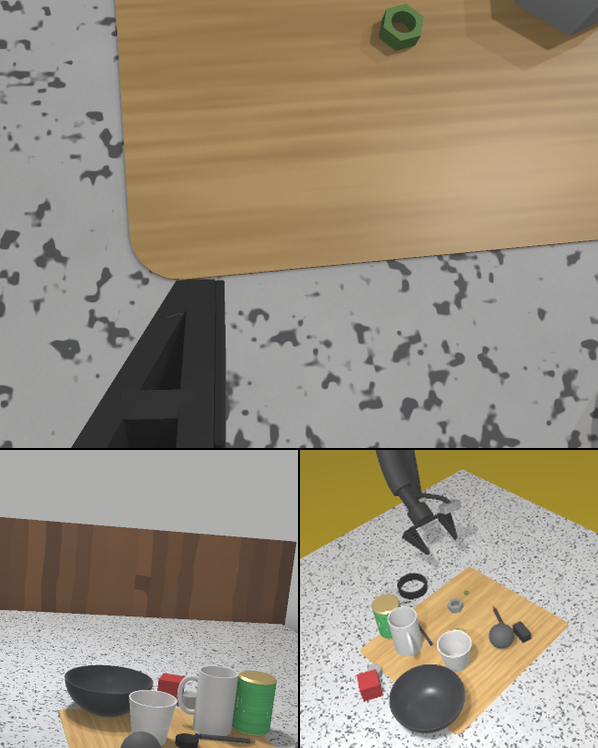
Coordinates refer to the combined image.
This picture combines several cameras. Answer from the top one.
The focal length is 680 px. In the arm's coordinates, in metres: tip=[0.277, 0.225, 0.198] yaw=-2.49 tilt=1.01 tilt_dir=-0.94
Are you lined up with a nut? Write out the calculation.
Nut: at (406, 18)
Where the gripper would land, going straight down: (380, 372)
Error right in the image ≈ 0.016 m
Error up in the image ≈ 0.117 m
Image right, in the arm's axes = (cos(yaw), sin(yaw)) = (cos(-2.49), sin(-2.49)) = (-0.795, -0.606)
Image up, in the arm's axes = (-sin(yaw), cos(yaw)) = (0.606, -0.795)
Move = error right · image right + error up · image up = 0.016 · (-0.795, -0.606) + 0.117 · (0.606, -0.795) = (0.058, -0.103) m
Target = tip + move = (0.277, 0.225) + (0.058, -0.103) = (0.335, 0.122) m
Distance to move = √(0.058² + (-0.103)²) = 0.118 m
Lined up (within 0.02 m)? 0.118 ≥ 0.02, so no
